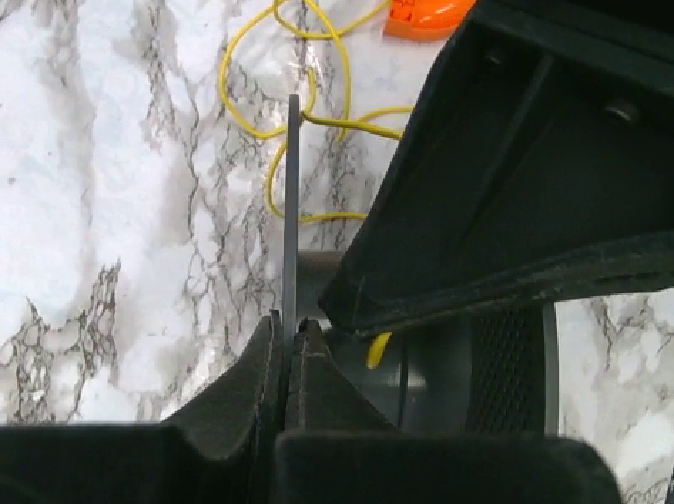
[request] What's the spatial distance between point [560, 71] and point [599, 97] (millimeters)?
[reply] 9 millimeters
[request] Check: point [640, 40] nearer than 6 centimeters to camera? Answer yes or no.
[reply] no
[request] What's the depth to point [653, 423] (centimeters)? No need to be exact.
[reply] 37 centimeters
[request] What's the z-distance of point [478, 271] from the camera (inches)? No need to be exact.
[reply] 5 inches
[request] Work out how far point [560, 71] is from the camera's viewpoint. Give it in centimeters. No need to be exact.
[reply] 11 centimeters
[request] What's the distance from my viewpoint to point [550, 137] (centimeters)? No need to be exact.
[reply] 12 centimeters
